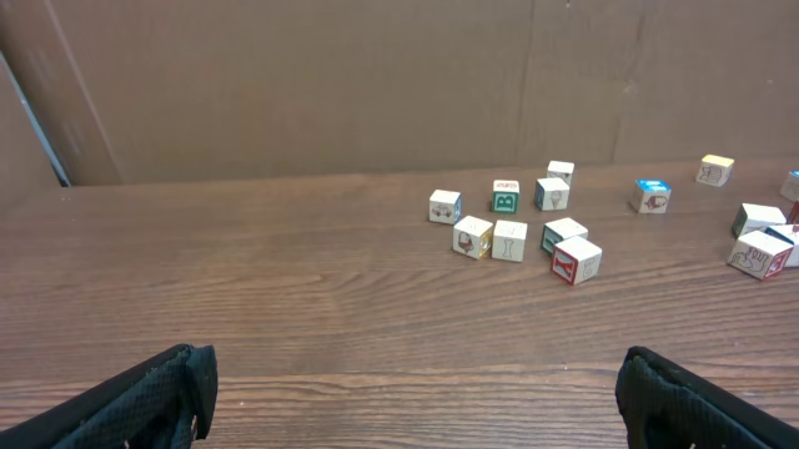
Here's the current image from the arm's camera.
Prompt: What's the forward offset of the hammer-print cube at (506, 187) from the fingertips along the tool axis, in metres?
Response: About 0.380 m, forward only.

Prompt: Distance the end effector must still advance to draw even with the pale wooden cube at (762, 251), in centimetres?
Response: About 23.8 cm, forward only.

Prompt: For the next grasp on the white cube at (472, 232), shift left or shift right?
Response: right

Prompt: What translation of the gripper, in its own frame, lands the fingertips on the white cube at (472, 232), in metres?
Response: Measured from the fingertips in the gripper's own frame, the white cube at (472, 232) lies 0.071 m to the right, 0.111 m down and 0.288 m forward.

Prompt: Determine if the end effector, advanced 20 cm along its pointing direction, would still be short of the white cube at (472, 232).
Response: Yep.

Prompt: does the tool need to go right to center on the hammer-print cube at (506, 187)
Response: Yep.

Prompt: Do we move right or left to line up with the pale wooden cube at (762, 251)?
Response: Easy: right.

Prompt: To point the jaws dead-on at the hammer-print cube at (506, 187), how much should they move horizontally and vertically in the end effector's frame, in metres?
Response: The gripper should go 0.125 m to the right and 0.099 m down.

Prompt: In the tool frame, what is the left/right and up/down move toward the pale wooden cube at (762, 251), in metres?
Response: The in-plane displacement from the gripper axis to the pale wooden cube at (762, 251) amounts to 0.319 m to the right and 0.104 m down.

